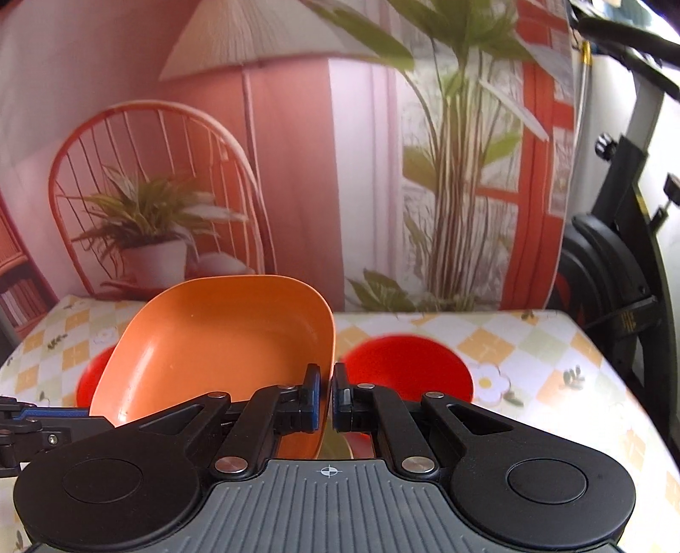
1. between point 227,363 and point 445,157 which is further from camera
point 445,157
2. between point 307,136 and point 269,397 which is further from camera
point 307,136
3. between point 327,203 and point 412,103 which is further from camera
point 327,203
4. How far away from the viewer does point 411,230 sit? I need it in mm. No need to be exact.
~475 millimetres
5. Now find how far point 412,103 is from point 445,157. I need it in mm. No need to be exact.
~93 millimetres
